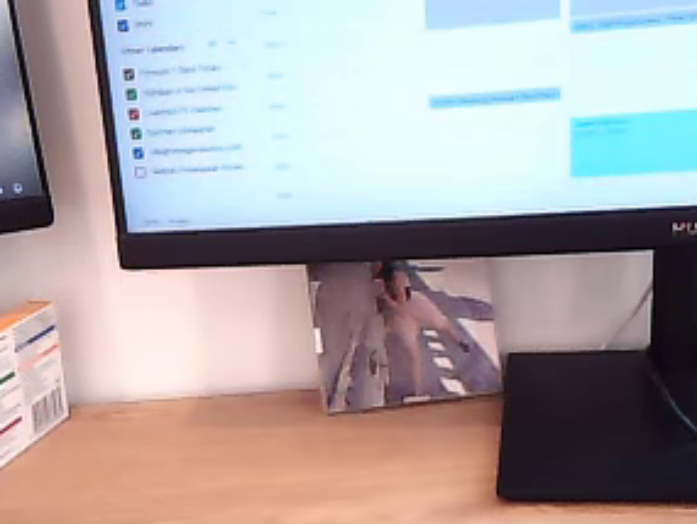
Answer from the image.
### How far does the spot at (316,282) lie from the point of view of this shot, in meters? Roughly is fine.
That's 0.61 meters.

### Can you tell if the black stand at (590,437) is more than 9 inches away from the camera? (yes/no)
Yes.

